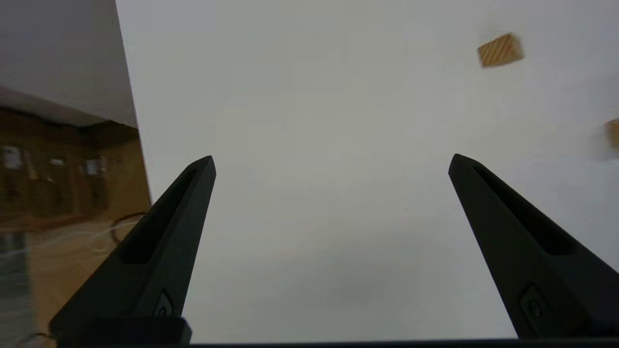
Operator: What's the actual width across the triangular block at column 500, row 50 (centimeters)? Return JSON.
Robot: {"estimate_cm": 3.0}
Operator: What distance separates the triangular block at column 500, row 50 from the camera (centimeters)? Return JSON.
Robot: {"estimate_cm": 34.5}
